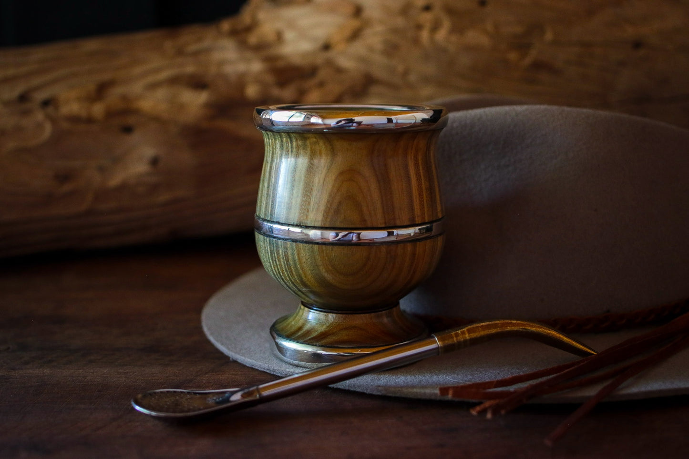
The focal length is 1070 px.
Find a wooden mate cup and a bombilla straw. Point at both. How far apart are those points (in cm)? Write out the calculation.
Wooden mate cup: pixel (348, 222), depth ≈ 43.8 cm
Bombilla straw: pixel (345, 369), depth ≈ 42.0 cm
Difference across the image ≈ 5.8 cm
Depth difference = 43.8 - 42.0 = 1.8 cm
Total distance = sqrt(difference across the image^2 + depth difference^2) = sqrt(5.8^2 + 1.8^2) = 6.1 cm
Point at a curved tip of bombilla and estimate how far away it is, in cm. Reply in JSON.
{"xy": [510, 330], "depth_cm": 44.5}
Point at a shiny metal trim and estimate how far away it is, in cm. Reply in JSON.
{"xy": [350, 117], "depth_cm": 42.7}
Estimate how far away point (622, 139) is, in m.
0.488
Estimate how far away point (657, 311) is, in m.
0.492
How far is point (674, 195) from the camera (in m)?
0.489
